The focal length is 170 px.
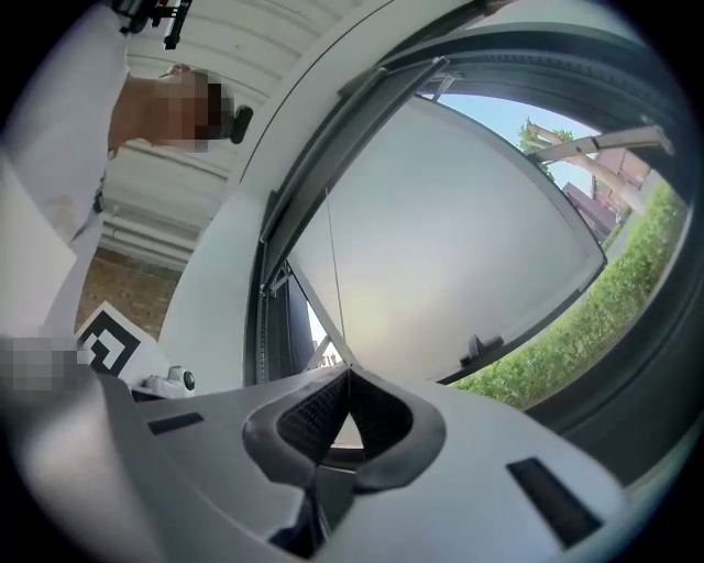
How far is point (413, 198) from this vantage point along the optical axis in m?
0.435

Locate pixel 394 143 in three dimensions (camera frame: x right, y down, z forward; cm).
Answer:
(13.9, -45.8, 44.3)

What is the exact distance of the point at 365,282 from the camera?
0.537 metres

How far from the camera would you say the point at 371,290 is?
528mm

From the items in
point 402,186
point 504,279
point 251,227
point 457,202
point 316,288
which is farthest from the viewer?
point 251,227

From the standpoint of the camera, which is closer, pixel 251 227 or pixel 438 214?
pixel 438 214

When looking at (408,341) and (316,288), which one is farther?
(316,288)

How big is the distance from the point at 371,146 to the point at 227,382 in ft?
2.802

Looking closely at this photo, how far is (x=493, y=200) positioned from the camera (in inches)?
12.46

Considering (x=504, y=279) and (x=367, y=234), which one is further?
(x=367, y=234)

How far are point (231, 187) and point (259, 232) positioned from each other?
75.5cm

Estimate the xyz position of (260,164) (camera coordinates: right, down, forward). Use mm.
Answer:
(-684, -884, 993)

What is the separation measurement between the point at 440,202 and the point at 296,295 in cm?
59.3

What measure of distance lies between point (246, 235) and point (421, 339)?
87.5 centimetres

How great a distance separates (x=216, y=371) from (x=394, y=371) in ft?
1.712

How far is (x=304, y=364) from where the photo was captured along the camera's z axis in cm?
48.2

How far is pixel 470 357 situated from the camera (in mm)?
350

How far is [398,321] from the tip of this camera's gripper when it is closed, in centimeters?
40.7

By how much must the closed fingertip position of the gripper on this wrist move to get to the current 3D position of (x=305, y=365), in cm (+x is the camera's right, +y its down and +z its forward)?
(-13.9, 20.7, 37.4)

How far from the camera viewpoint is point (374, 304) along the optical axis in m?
0.524

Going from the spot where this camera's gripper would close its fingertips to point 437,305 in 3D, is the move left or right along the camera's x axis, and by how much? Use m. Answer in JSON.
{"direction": "right", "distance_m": 0.237}

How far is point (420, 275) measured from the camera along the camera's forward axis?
0.440 metres

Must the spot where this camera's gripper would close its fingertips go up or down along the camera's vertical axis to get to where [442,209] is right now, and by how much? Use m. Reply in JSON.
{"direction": "up", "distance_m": 0.250}

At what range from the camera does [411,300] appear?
0.457 meters

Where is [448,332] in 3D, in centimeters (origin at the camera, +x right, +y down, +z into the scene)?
(25.8, 13.4, 40.0)

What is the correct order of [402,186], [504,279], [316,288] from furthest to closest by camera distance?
[316,288]
[402,186]
[504,279]

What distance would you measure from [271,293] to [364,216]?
0.416m
